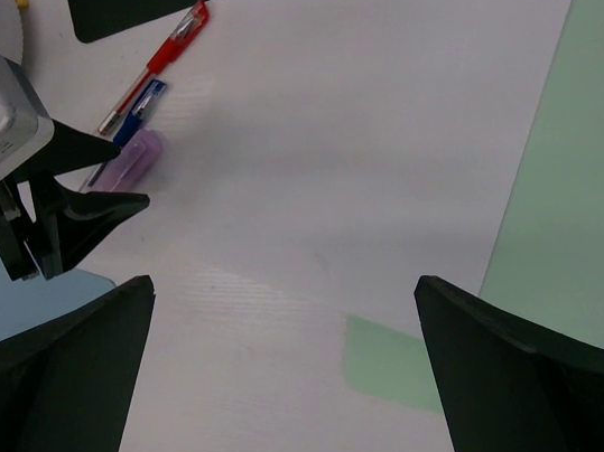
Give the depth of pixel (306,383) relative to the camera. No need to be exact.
344 millimetres
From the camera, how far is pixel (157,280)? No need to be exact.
372 millimetres
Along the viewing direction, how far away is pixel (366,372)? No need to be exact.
325 millimetres
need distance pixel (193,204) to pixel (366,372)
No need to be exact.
185 millimetres
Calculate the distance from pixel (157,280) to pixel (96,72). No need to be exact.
181 millimetres
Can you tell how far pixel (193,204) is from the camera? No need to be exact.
349 millimetres
